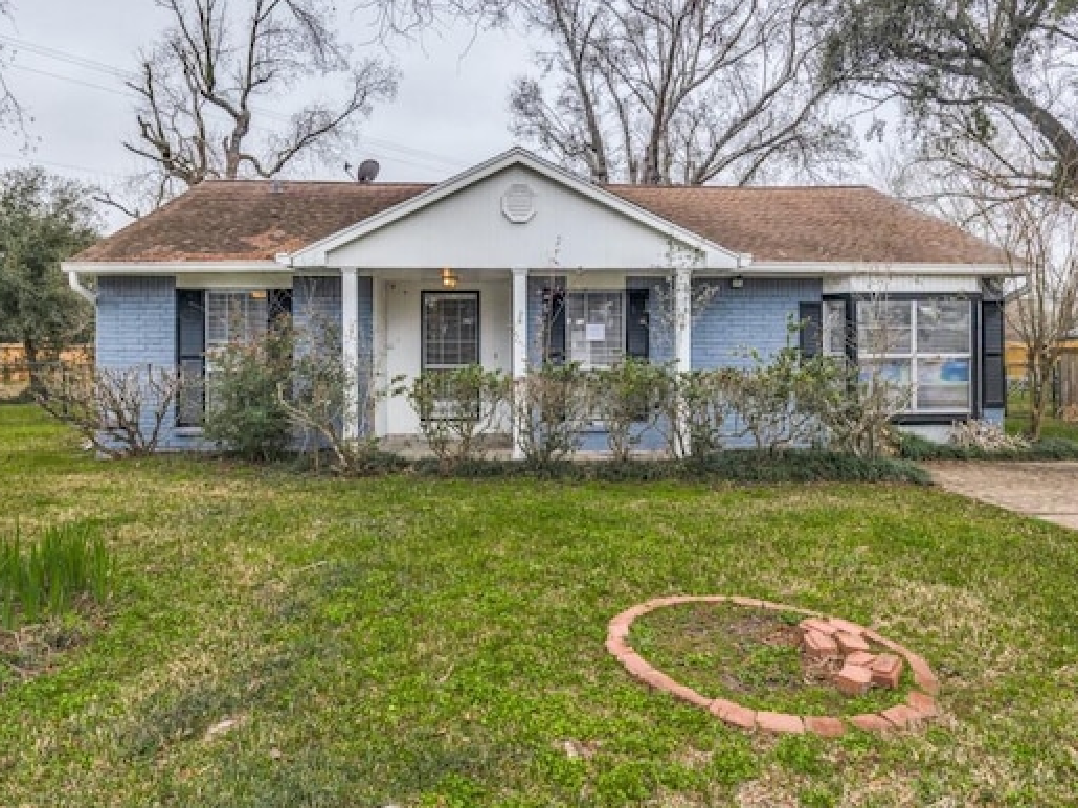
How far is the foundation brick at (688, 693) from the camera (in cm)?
327.6
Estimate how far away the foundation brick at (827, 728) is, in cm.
300.2
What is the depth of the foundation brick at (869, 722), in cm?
304.5
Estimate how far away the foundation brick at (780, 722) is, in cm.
302.9
